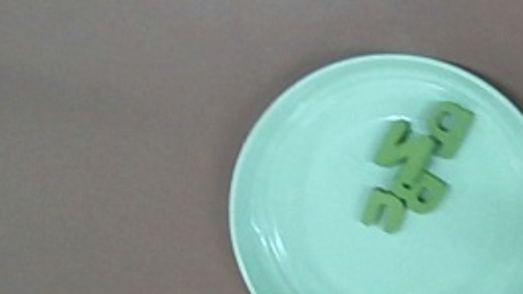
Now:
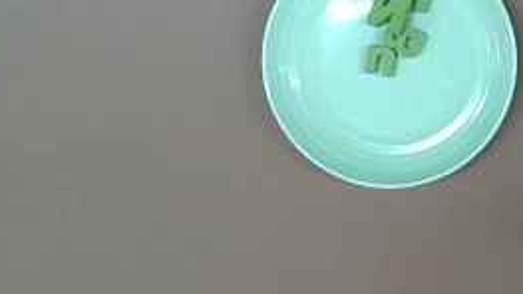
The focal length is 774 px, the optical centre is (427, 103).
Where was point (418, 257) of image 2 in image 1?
out of view
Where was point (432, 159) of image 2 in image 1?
out of view
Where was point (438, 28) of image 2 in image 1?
[464, 181]
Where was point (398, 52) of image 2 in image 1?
[409, 204]
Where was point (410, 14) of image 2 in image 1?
[431, 159]
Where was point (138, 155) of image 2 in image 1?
[65, 279]
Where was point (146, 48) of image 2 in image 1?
[91, 148]
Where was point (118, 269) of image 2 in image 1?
out of view
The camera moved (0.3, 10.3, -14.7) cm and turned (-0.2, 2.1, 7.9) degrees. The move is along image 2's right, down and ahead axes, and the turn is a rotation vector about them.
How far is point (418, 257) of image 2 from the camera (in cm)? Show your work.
Same point in image 1: out of view, so can't triangulate
Depth ≈ 64.8 cm
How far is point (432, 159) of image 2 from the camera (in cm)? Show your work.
Same point in image 1: out of view, so can't triangulate
Depth ≈ 62.2 cm
